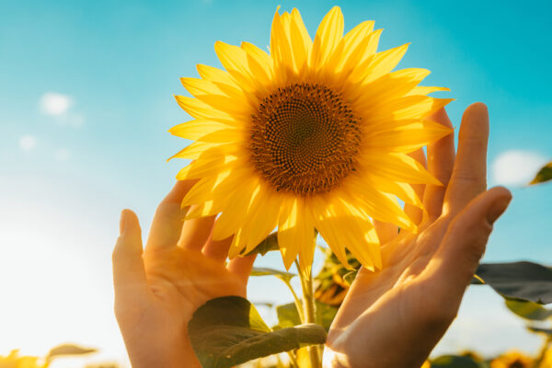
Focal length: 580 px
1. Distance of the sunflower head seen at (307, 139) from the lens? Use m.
That's 0.377 meters.
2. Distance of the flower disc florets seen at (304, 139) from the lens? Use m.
That's 0.376 meters.
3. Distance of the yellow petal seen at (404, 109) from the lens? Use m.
That's 0.349 meters.
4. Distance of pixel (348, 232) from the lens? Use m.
That's 0.360 meters.
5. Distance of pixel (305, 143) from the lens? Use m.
That's 0.377 meters.
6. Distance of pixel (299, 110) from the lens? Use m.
That's 0.372 meters.
